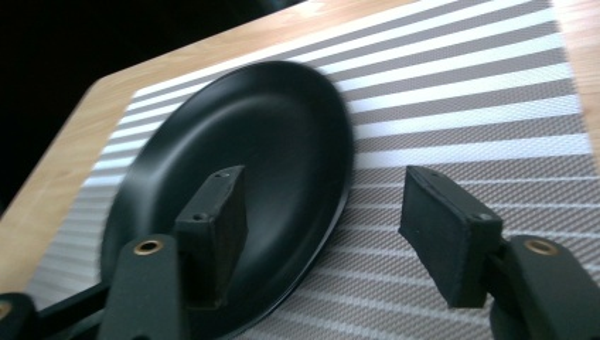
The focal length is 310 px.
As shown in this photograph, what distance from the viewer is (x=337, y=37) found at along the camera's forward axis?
0.269 m

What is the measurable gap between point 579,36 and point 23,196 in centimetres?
62.0

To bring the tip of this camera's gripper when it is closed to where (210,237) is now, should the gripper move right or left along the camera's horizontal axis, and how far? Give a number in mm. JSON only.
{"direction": "left", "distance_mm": 30}

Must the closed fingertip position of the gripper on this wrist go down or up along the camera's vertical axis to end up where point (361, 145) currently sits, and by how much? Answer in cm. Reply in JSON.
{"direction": "up", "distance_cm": 2.2}

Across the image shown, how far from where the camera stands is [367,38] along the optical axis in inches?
9.81

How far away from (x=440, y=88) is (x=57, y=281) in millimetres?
366

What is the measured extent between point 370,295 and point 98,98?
0.528 m

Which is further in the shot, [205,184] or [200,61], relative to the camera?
[200,61]

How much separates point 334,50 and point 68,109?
1.129 metres

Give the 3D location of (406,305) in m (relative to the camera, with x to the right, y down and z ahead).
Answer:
(0.049, 0.062, 0.141)

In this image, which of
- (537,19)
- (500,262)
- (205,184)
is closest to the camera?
(500,262)

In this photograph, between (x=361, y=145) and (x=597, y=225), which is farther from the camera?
(x=361, y=145)

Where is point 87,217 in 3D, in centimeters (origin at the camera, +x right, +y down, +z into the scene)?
(-22.3, 5.0, 32.0)

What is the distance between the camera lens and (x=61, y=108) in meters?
1.020

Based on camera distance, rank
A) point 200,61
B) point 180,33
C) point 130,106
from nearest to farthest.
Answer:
1. point 200,61
2. point 130,106
3. point 180,33

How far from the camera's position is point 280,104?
0.240m

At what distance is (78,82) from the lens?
1.061 meters

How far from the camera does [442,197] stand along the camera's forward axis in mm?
80

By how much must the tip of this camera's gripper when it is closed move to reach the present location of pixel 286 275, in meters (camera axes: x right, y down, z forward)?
(-0.016, 0.050, 0.051)

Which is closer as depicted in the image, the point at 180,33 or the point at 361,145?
the point at 361,145

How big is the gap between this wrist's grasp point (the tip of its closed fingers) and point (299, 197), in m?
0.082

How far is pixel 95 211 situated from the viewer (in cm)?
31.8

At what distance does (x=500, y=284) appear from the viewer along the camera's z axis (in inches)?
2.63

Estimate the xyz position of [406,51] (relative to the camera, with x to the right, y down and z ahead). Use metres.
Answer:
(0.077, -0.085, 0.221)

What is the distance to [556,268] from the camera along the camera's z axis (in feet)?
0.199

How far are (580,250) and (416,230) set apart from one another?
0.082 metres

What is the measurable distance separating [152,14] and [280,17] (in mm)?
1123
